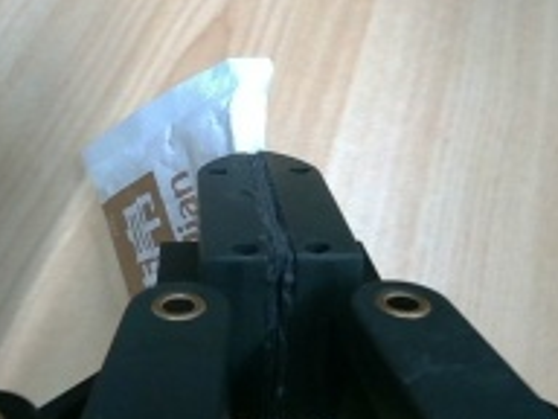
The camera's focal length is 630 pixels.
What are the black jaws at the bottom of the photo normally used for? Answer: Gripping and picking up objects
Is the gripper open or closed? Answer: The gripper is closed.
From the camera, how far is point column 425, row 213? Spell it out. Answer: seventeen centimetres
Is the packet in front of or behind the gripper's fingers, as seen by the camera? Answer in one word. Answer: Behind
